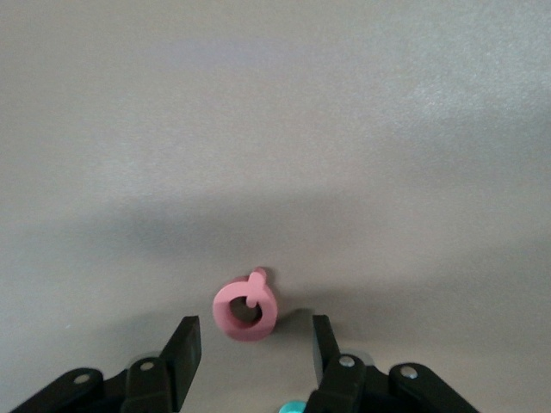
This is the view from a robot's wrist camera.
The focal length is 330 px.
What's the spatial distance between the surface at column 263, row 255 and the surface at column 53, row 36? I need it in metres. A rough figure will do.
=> Roughly 0.16 metres.
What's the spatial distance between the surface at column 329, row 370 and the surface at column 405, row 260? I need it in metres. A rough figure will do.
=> Roughly 0.07 metres.
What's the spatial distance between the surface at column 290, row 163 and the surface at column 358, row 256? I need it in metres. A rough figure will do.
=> Roughly 0.06 metres.
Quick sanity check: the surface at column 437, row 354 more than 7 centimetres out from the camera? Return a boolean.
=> True
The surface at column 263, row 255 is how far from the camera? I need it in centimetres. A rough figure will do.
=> Roughly 17 centimetres.
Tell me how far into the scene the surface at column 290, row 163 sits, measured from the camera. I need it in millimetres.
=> Roughly 158 millimetres.
